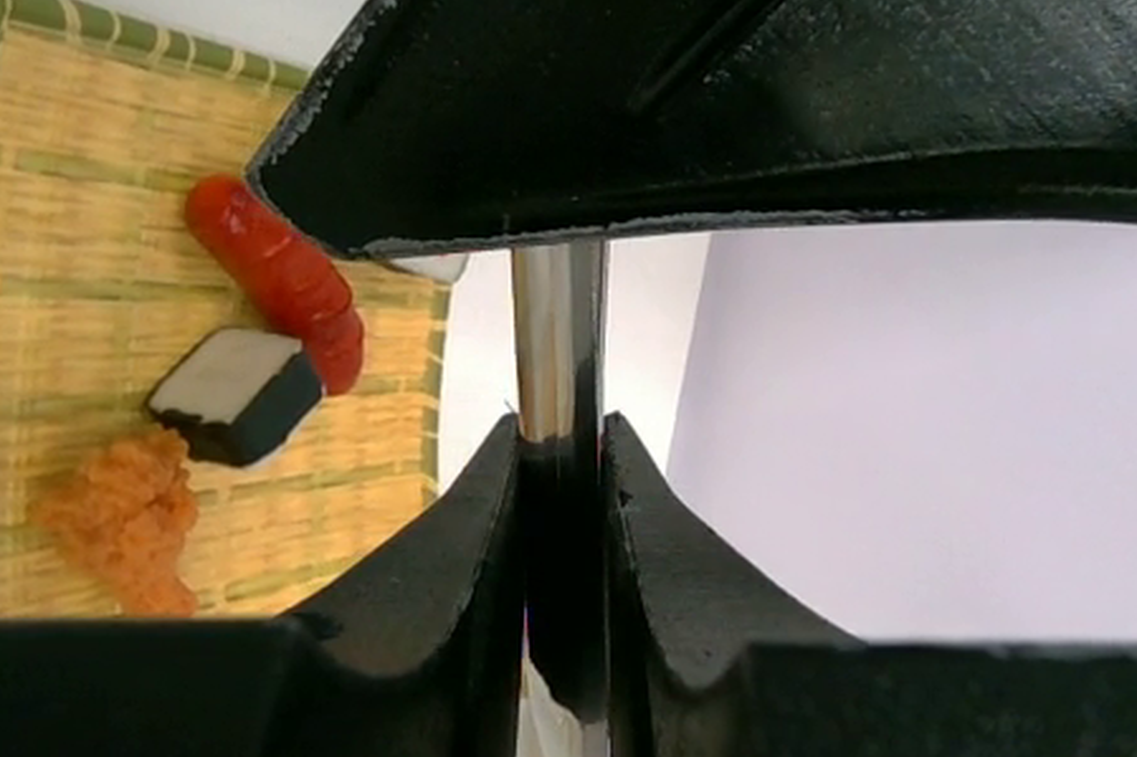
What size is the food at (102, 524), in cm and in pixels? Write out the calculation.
True size ≈ 4.2 cm
Endpoints: (34, 524), (193, 524)
Apparent size = 193 − 34 = 159 px
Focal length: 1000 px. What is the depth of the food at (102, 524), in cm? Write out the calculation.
Depth = focal length × true size ÷ apparent size = 1000 × 4.2 ÷ 159 = 26.4 cm
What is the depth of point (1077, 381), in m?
0.54
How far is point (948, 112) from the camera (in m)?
0.08
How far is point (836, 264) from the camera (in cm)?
63.1
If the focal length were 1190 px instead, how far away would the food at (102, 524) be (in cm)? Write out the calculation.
Depth = focal length × true size ÷ apparent size = 1190 × 4.2 ÷ 159 = 31.4 cm
